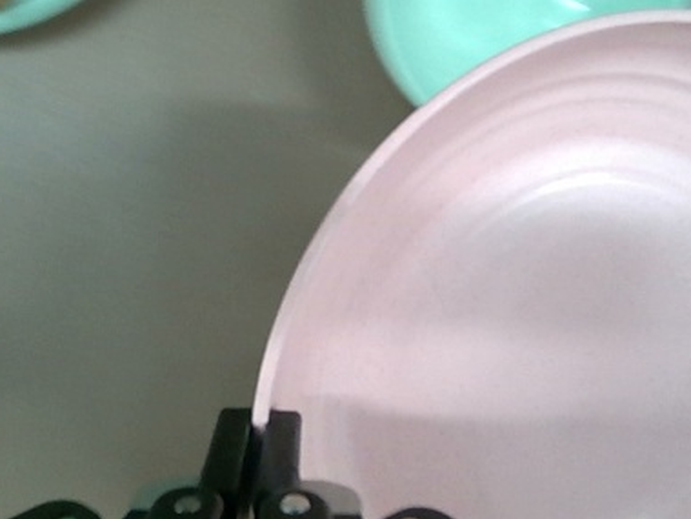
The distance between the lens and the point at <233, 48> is 32.5 cm.
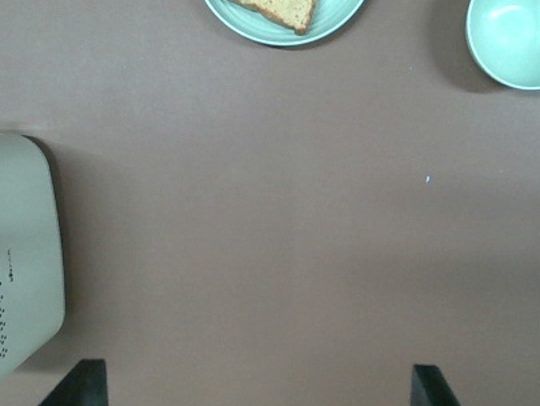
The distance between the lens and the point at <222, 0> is 55.6 cm.
